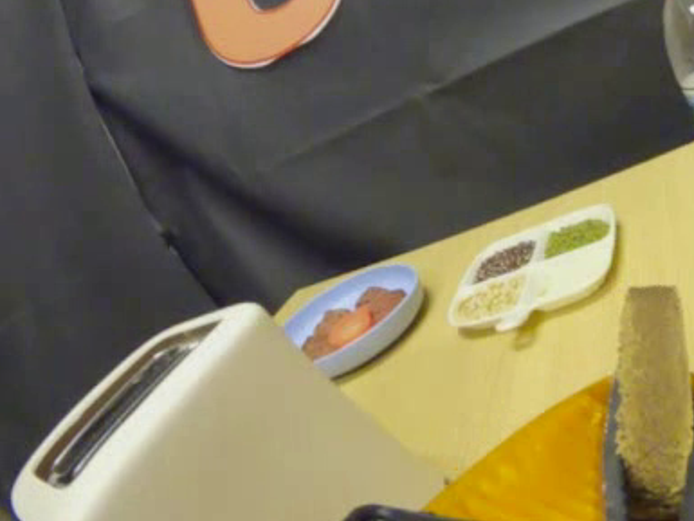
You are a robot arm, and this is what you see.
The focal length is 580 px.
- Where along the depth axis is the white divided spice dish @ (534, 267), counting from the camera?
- ~19.6in
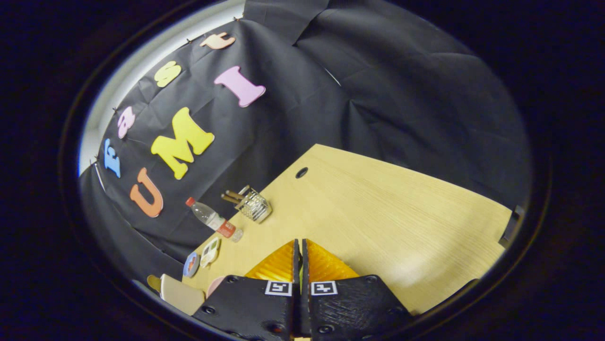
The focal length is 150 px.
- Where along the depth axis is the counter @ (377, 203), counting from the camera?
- ~9.7in
